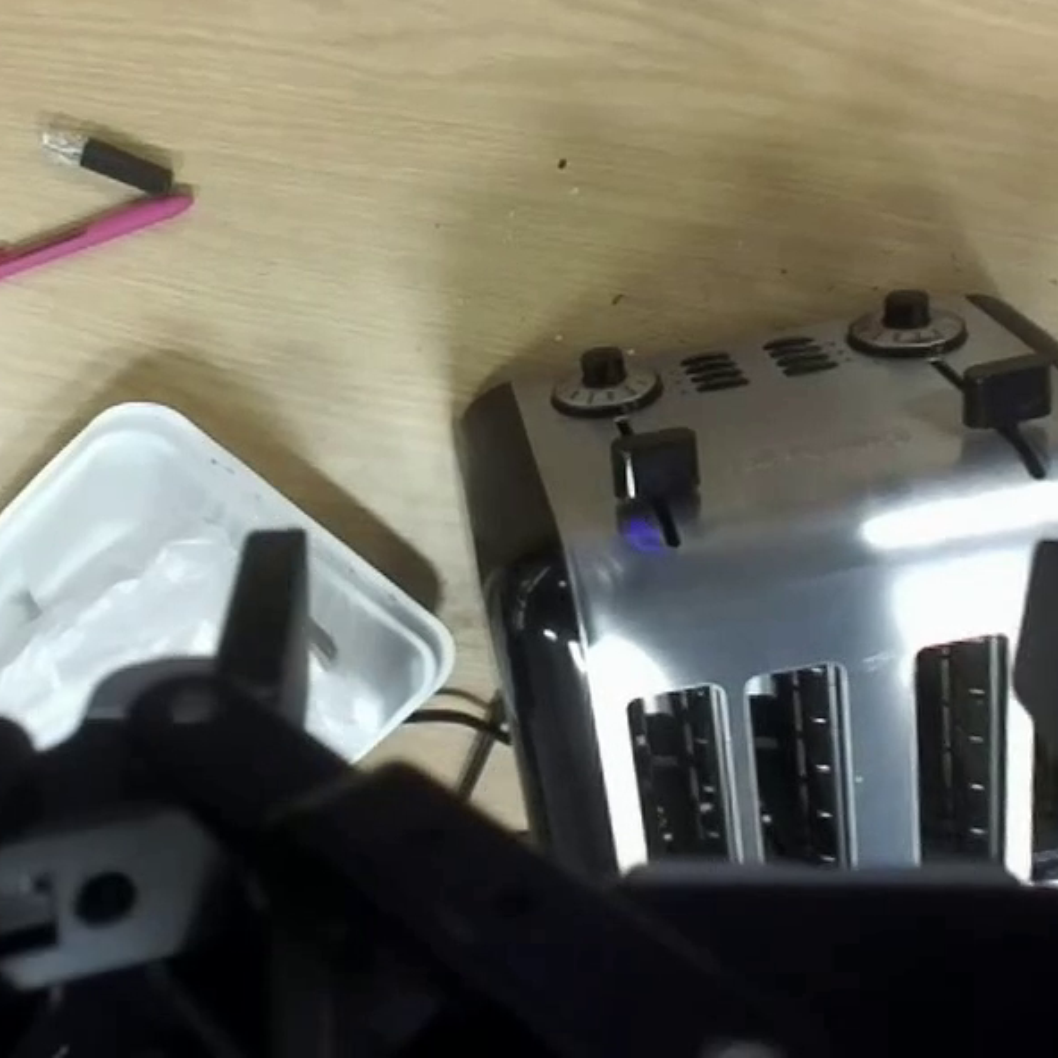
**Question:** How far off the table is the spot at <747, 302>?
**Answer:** roughly 0 cm

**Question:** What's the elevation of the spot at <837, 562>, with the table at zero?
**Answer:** roughly 18 cm

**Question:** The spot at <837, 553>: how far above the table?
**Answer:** roughly 18 cm

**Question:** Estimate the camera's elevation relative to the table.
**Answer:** roughly 60 cm

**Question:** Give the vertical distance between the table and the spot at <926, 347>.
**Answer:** roughly 7 cm

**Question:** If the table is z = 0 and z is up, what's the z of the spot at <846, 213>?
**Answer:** roughly 0 cm

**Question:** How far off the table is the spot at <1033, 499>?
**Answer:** roughly 18 cm

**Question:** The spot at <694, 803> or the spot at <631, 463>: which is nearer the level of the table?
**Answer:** the spot at <631, 463>

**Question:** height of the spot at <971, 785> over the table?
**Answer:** roughly 18 cm

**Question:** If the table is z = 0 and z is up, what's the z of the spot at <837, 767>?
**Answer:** roughly 19 cm

